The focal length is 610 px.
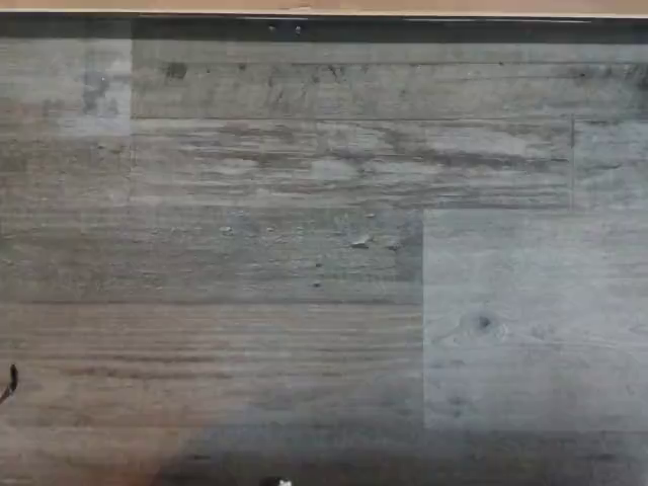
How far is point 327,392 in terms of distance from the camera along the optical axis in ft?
1.680

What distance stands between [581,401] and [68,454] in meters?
0.429

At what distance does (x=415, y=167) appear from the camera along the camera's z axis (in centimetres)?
51.6

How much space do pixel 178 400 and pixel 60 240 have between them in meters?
0.168

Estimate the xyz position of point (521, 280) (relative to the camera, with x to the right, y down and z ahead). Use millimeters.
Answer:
(158, 22, 512)

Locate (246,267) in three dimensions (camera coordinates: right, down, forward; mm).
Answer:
(-73, 12, 516)

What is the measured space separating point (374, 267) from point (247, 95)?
181mm

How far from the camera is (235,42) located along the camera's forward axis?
0.521 metres

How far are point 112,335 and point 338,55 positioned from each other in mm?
304

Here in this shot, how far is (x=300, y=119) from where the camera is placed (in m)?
0.519

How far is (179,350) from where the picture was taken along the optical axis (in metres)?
0.515

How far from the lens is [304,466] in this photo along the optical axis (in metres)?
0.511

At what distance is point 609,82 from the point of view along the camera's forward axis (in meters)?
0.516

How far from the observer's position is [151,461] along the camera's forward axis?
513 mm

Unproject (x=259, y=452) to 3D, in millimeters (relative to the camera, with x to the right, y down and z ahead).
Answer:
(-61, 165, 512)

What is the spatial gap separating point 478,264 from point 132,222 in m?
0.295

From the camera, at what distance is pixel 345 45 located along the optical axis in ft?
1.705

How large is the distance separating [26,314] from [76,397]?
0.267 feet
